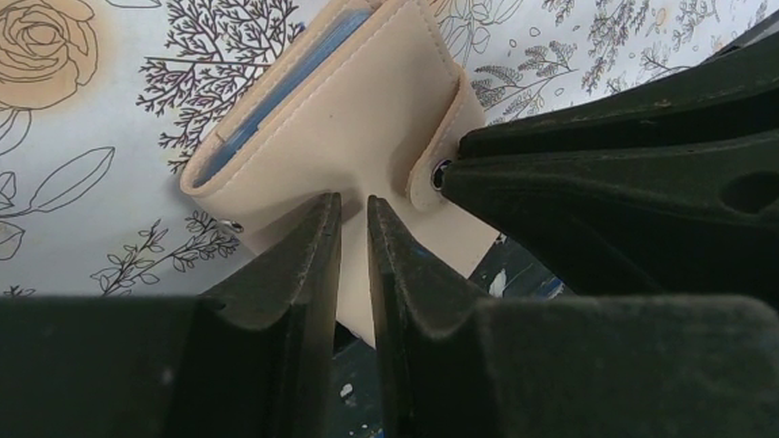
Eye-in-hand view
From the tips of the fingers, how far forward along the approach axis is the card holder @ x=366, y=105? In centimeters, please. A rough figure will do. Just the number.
2

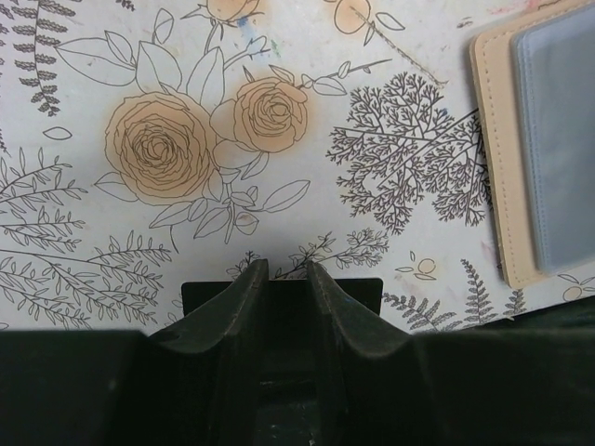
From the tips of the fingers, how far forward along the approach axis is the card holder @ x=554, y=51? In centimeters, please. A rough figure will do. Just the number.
4

